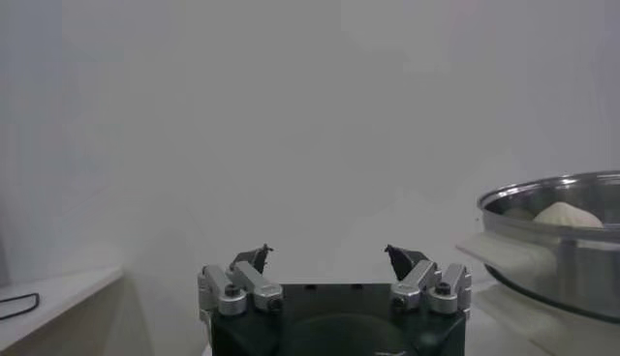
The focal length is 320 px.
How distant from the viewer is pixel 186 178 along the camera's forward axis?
0.613m

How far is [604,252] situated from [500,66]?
1.558 feet

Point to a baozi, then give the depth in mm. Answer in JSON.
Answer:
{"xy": [567, 214], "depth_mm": 385}

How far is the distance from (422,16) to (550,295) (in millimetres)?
506

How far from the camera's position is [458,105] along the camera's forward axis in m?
0.610

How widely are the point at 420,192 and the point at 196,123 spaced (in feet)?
1.491

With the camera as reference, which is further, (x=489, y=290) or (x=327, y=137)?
(x=327, y=137)

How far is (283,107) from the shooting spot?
60.0 cm

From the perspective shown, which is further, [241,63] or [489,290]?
[241,63]

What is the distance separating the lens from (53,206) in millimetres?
612

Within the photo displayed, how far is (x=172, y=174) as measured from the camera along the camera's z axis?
2.004 feet

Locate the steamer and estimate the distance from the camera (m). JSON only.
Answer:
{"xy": [552, 242], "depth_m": 0.265}

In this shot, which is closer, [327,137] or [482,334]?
[482,334]

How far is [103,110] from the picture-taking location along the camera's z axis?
59.0cm

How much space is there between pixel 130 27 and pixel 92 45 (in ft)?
0.253

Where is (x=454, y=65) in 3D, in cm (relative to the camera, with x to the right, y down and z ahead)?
(27.0, -21.5, 59.8)

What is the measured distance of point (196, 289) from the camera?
64.7 cm

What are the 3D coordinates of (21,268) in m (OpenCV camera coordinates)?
(-0.578, 0.178, 0.629)

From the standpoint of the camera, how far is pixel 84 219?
618 mm
